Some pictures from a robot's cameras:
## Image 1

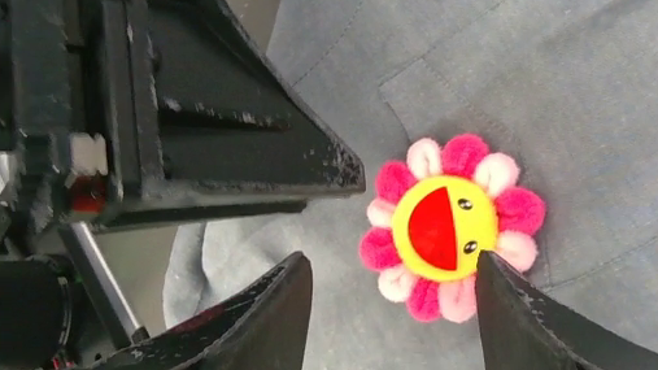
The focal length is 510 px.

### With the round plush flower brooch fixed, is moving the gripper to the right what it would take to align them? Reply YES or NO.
YES

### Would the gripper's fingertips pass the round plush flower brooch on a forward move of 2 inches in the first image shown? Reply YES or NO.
YES

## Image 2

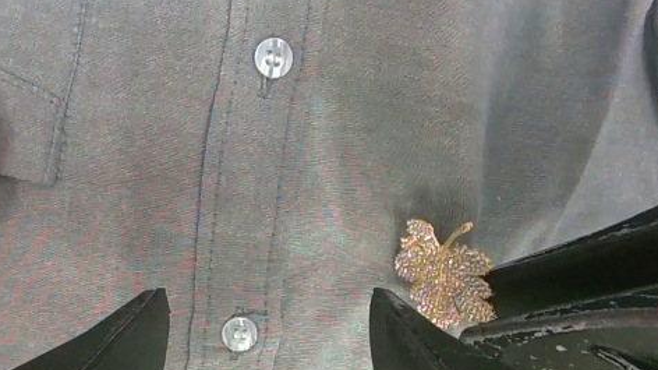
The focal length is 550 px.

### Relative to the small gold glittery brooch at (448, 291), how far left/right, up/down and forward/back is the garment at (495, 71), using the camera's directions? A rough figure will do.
1 inch to the right, 3 inches up and 0 inches forward

